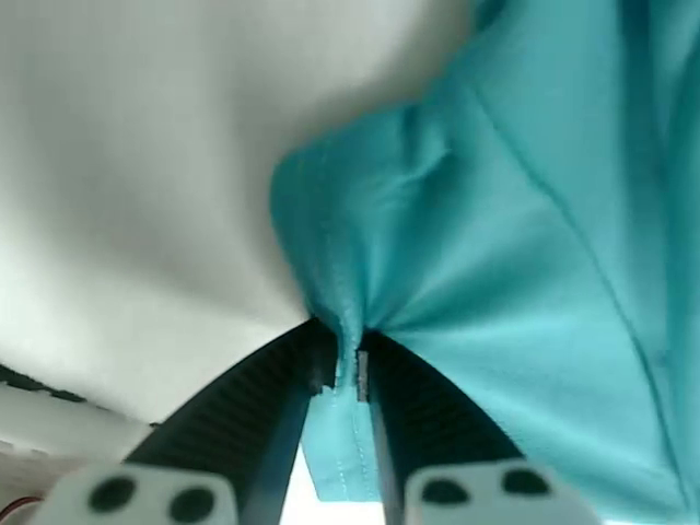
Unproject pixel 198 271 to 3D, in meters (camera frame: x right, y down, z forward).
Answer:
(-0.035, 0.002, 0.107)

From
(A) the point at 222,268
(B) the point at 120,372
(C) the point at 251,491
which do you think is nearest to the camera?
(C) the point at 251,491

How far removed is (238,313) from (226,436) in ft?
0.11

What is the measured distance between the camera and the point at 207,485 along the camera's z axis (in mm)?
73

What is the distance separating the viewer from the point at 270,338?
12.1 centimetres

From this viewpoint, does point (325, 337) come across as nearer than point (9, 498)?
Yes

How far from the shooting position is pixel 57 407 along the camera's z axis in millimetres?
139

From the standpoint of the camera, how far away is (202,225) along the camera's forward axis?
100 mm

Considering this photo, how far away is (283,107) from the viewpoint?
88 mm

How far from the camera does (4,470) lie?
14.6 centimetres

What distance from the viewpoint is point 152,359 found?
0.427 feet

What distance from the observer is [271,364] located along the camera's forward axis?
108 millimetres

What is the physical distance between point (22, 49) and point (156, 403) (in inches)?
3.88

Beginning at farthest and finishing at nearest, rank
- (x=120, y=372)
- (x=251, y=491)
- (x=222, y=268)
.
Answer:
(x=120, y=372), (x=222, y=268), (x=251, y=491)

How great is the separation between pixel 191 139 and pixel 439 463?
7.0 centimetres

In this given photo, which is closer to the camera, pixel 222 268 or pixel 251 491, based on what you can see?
pixel 251 491

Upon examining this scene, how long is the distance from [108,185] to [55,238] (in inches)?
0.99

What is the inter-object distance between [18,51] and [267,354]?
2.85 inches

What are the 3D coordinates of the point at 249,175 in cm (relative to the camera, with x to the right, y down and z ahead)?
(-2.1, -1.7, 9.5)

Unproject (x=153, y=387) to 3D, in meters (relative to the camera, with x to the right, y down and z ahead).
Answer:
(-0.058, 0.035, 0.138)

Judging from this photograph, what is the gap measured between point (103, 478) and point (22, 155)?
63 mm

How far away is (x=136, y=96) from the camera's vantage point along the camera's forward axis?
0.08m

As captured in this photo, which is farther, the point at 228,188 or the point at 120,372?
the point at 120,372
